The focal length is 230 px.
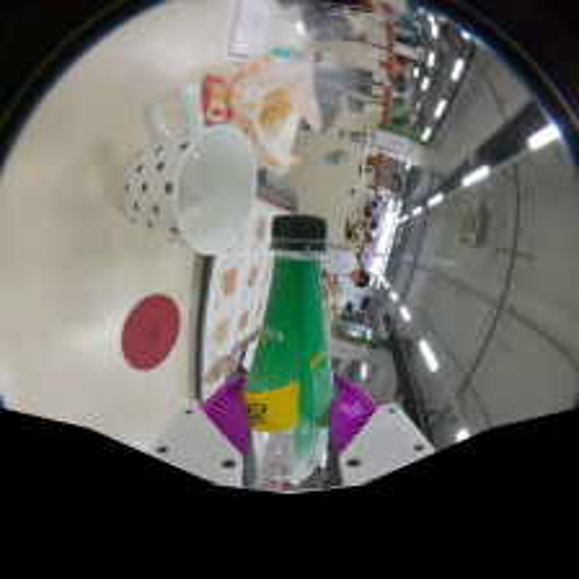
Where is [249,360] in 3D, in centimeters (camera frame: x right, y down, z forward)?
(-9.4, 16.3, 48.8)

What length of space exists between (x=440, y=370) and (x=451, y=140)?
587.5 cm

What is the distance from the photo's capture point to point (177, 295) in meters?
0.236

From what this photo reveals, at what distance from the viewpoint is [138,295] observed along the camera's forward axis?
17.7 cm

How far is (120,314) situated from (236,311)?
0.766ft

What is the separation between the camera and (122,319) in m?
0.162

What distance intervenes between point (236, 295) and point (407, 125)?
7696mm

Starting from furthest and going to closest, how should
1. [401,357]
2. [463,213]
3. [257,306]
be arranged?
[401,357]
[463,213]
[257,306]

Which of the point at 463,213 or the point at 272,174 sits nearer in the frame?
the point at 272,174

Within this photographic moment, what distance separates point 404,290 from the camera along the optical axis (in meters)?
6.676

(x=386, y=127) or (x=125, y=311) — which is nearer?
(x=125, y=311)

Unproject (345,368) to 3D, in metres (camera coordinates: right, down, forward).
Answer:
(1.812, 2.677, 7.092)

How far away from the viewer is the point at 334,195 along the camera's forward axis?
2.032 ft

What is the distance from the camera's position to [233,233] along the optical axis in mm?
170

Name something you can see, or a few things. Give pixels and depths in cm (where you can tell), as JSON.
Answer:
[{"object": "round red coaster", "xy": [153, 332], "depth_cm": 20.8}, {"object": "white cup", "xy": [187, 184], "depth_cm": 17.0}, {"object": "white table", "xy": [91, 259]}, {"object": "clear plastic bottle", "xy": [293, 337]}]

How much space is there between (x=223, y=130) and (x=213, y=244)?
0.273 feet

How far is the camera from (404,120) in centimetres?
475.5

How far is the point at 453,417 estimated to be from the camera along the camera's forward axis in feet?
8.404
